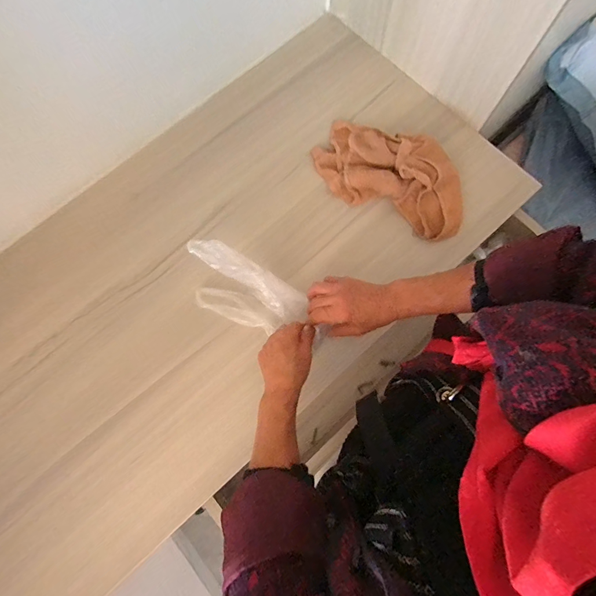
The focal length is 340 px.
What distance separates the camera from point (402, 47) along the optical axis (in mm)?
610

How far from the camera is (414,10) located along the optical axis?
0.55 m

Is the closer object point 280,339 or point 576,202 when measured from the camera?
point 280,339

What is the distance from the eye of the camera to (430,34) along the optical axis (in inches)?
21.83

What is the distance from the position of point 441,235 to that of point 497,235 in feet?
0.51

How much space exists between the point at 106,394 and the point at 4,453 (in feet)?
0.55

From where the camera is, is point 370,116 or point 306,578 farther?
point 370,116

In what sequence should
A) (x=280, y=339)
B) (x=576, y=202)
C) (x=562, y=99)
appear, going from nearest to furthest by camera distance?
(x=280, y=339) < (x=562, y=99) < (x=576, y=202)

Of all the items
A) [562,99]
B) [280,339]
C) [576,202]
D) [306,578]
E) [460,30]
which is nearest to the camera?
[306,578]

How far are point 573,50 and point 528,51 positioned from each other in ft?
0.51

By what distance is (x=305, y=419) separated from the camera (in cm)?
61.3

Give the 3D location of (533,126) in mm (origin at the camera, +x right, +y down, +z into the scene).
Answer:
(483, -353, 688)

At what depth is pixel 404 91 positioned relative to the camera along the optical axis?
62.2cm

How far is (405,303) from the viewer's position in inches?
17.13

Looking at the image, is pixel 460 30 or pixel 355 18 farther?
pixel 355 18

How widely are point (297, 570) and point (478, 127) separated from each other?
0.70 metres

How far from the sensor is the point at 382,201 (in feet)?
1.87

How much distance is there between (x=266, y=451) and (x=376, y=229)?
38.6cm

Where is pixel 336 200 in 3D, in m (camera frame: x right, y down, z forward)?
(0.066, -0.170, 0.583)

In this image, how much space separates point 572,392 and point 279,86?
692 millimetres

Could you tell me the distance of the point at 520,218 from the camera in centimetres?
60.8

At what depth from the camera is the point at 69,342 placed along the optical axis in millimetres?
547

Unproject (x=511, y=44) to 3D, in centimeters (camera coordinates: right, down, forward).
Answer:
(31.1, -36.9, 48.8)
